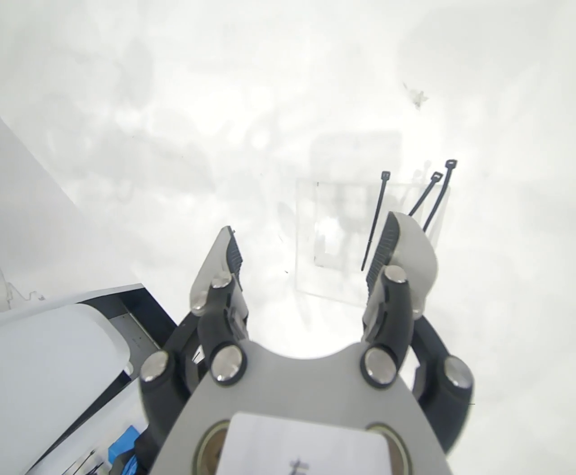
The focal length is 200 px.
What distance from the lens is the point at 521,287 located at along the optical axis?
14.4 centimetres

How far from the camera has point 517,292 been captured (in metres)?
0.146

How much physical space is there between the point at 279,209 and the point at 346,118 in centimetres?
9.9

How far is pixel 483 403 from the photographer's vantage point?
17.5 cm

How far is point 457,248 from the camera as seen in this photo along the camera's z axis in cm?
15.2

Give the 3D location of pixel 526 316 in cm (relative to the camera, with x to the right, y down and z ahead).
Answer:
(16.3, 7.0, 14.7)

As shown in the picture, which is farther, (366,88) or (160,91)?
(160,91)

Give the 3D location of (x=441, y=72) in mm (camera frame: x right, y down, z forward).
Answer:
(88, -98, 130)

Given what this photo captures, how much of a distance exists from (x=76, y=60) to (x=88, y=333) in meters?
0.379

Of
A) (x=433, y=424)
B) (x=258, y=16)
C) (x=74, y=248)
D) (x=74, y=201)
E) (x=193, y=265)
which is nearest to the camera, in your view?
(x=433, y=424)

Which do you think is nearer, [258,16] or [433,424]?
[433,424]

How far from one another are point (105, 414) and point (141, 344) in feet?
1.087

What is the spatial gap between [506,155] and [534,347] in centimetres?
14.6

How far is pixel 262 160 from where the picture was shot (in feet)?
0.627

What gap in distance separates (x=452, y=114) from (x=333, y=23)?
10.6 cm

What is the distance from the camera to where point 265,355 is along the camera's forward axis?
0.060 m

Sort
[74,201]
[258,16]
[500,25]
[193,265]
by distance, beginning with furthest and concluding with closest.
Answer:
1. [74,201]
2. [193,265]
3. [258,16]
4. [500,25]

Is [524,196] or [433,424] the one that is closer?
[433,424]

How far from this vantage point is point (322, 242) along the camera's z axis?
190 mm

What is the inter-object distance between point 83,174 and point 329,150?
369 mm

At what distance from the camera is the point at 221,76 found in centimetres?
18.4

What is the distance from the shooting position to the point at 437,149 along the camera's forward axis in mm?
141

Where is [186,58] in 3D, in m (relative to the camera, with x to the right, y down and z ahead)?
(-0.113, -0.155, 0.191)
